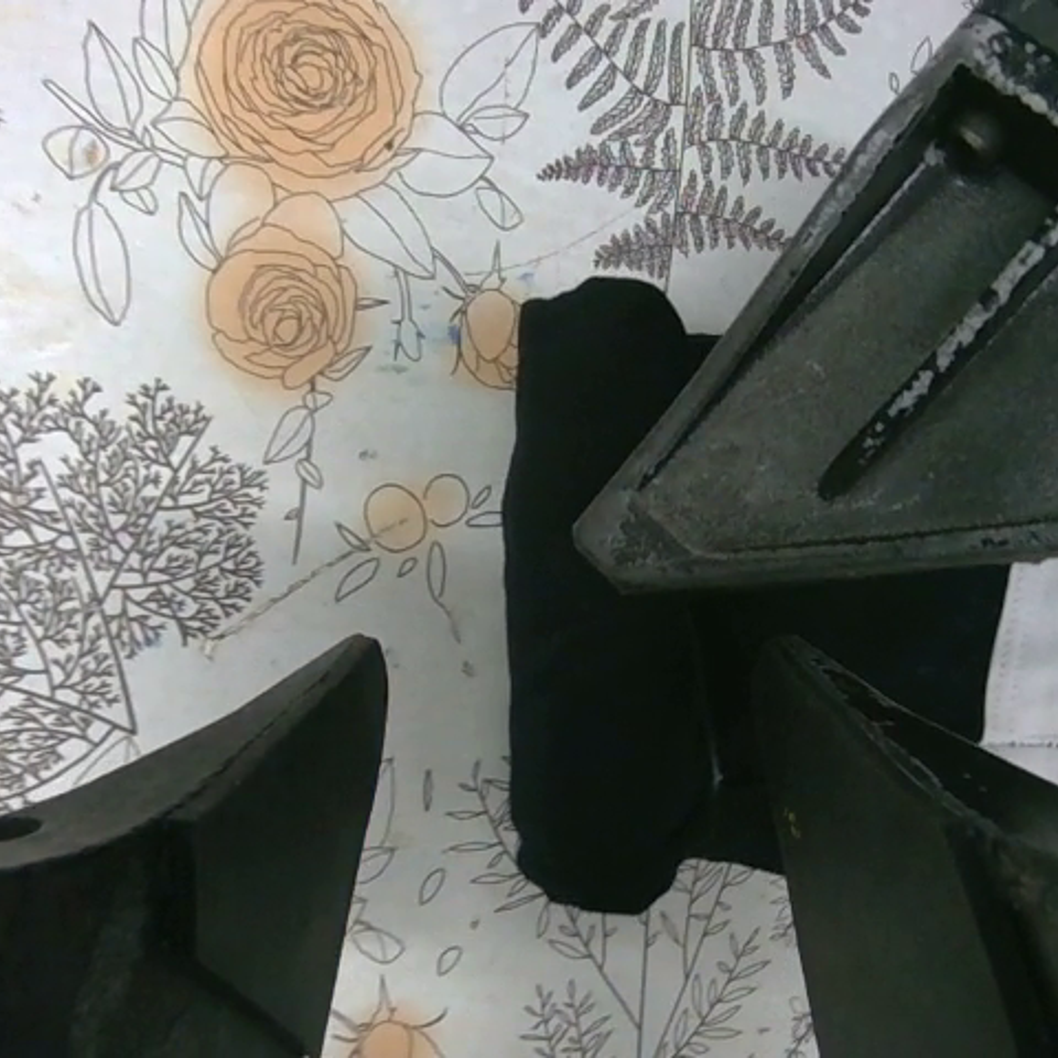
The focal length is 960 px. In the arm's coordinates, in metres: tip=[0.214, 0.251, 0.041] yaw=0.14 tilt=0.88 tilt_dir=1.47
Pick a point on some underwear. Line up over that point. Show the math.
Underwear: at (598, 640)
Where the gripper would land: (568, 656)
Error right in the image ≈ 0.004 m
Error up in the image ≈ 0.002 m
Image right, in the arm's axes = (cos(yaw), sin(yaw)) = (cos(0.14), sin(0.14)) = (0.990, 0.140)
Image up, in the arm's axes = (-sin(yaw), cos(yaw)) = (-0.140, 0.990)
Move = error right · image right + error up · image up = 0.004 · (0.990, 0.140) + 0.002 · (-0.140, 0.990) = (0.004, 0.003) m
New position = tip + move = (0.214, 0.251) + (0.004, 0.003) = (0.218, 0.254) m
Distance to move = √(0.004² + 0.003²) = 0.005 m
Lined up before the move (within 0.02 m)? 0.005 < 0.02, so yes
